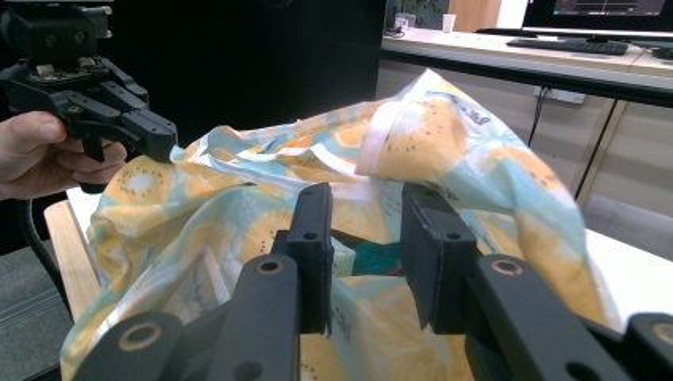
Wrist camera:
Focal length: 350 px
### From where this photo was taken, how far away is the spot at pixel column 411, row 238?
9.3 cm

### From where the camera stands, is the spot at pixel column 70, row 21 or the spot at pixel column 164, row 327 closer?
The spot at pixel column 164, row 327

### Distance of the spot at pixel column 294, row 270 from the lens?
6.8 cm

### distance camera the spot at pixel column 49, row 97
22.1 cm

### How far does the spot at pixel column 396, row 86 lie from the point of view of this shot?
181.2 cm

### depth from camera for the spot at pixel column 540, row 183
9.5 cm

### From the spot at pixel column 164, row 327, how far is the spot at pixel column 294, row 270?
2.4 cm

